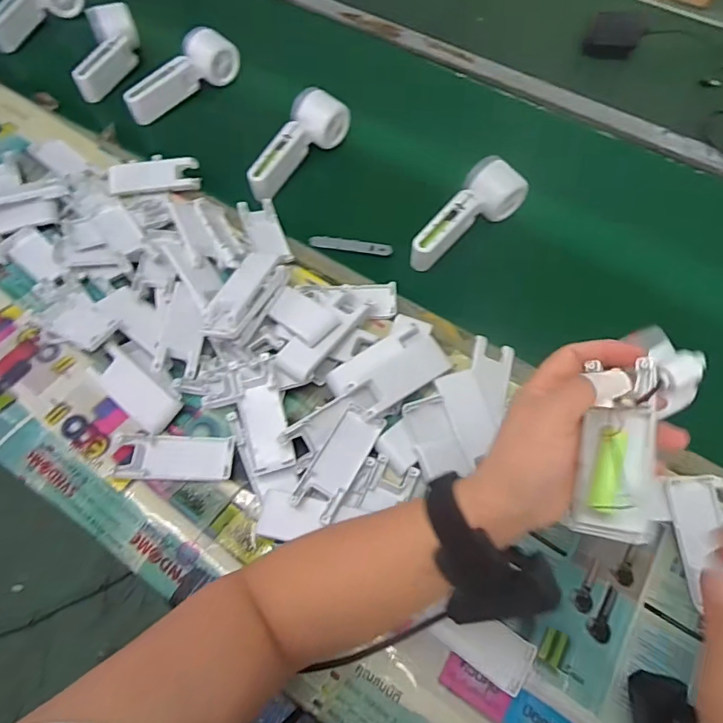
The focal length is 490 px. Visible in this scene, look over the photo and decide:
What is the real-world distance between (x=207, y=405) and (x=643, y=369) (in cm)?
35.2

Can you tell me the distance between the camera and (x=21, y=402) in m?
0.466

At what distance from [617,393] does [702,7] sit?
8.686 ft

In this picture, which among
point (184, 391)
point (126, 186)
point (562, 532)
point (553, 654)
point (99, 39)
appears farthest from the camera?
point (99, 39)

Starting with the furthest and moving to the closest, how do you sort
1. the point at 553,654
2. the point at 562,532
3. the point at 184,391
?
the point at 184,391, the point at 562,532, the point at 553,654

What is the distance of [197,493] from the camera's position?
43.3 cm

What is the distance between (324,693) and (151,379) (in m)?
0.301

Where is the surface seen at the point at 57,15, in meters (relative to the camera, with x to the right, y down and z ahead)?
(-0.475, -0.541, 0.771)

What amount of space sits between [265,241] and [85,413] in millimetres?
257

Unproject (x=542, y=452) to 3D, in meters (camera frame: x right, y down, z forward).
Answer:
(0.101, 0.051, 0.275)

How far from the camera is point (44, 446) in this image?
1.457ft

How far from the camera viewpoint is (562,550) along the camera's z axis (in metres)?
0.419

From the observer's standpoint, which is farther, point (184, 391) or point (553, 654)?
point (184, 391)

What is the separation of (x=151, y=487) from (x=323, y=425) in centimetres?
15.9

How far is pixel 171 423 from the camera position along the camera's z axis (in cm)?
45.7

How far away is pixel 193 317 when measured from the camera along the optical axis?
18.85 inches

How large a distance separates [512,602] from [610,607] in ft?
0.452

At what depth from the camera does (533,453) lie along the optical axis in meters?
0.275

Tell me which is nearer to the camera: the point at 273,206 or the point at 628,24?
the point at 273,206

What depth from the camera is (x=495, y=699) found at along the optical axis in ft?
1.192

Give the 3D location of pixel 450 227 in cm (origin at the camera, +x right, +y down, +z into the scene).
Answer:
(9.8, -14.8, 54.3)

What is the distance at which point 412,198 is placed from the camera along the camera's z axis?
0.728m

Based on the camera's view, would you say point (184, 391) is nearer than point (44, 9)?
Yes
